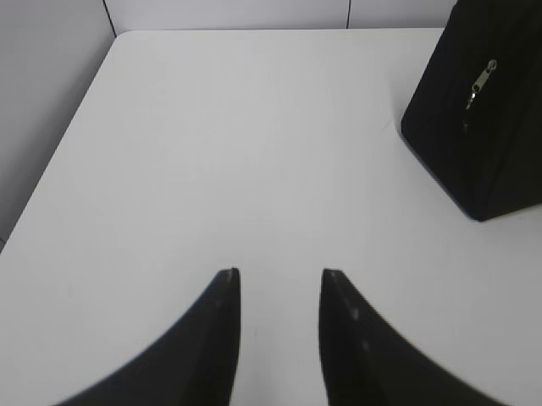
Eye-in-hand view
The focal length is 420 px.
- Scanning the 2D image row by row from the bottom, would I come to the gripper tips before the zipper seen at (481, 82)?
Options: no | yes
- yes
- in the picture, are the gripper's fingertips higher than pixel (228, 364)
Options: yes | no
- yes
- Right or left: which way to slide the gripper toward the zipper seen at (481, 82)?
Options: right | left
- right
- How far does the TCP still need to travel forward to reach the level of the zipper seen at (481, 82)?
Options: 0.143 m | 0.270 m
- 0.270 m
